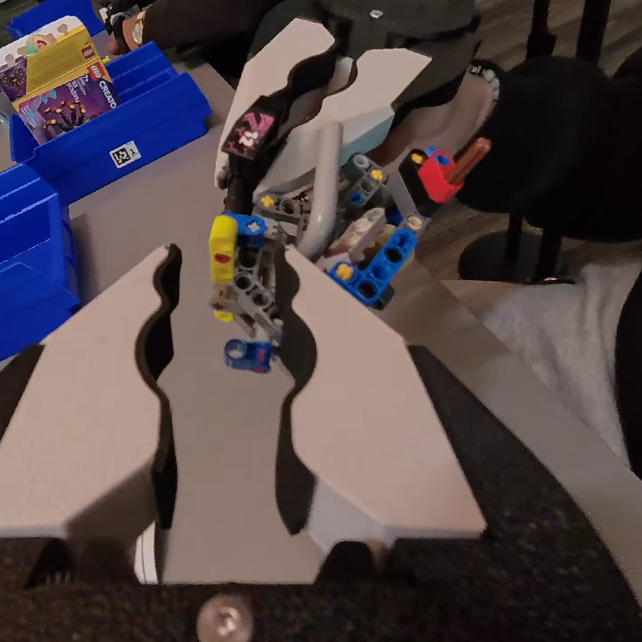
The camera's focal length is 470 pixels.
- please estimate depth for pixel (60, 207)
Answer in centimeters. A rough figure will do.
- about 52 cm
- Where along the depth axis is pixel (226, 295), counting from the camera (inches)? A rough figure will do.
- about 6 in
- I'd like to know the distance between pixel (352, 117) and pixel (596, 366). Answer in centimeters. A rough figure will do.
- about 30 cm
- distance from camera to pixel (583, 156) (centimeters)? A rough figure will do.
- about 33 cm
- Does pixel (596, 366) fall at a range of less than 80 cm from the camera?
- yes
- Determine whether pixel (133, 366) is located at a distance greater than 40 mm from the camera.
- yes
